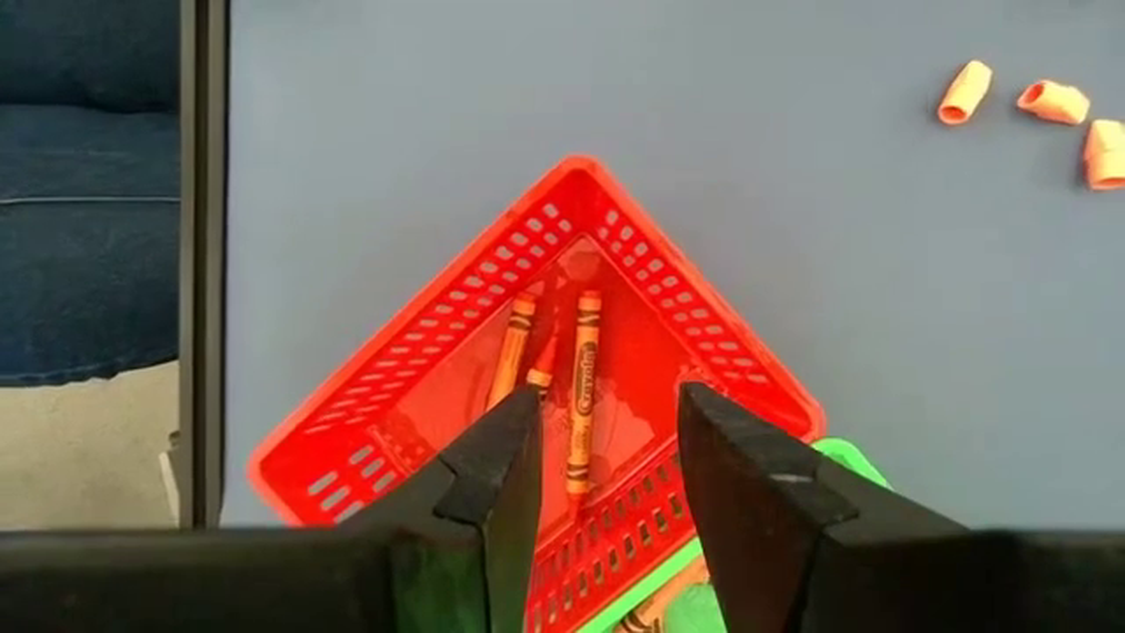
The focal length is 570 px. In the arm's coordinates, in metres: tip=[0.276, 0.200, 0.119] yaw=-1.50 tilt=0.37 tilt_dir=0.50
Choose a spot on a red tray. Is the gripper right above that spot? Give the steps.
Red tray: pixel (406, 398)
Going straight down, the gripper lands at: (635, 352)
Offset right in the image ≈ -0.095 m
Offset up in the image ≈ -0.021 m
Image right, in the arm's axes = (cos(yaw), sin(yaw)) = (cos(-1.50), sin(-1.50)) = (0.071, -0.997)
Image up, in the arm's axes = (-sin(yaw), cos(yaw)) = (0.997, 0.071)
Move = offset right × image right + offset up × image up = -0.095 × (0.071, -0.997) + (-0.021) × (0.997, 0.071) = (-0.028, 0.093) m
Target = tip + move = (0.276, 0.200) + (-0.028, 0.093) = (0.248, 0.293) m
Distance to move = √((-0.028)² + 0.093²) = 0.097 m
Lined up (within 0.02 m)? 0.097 ≥ 0.02, so no
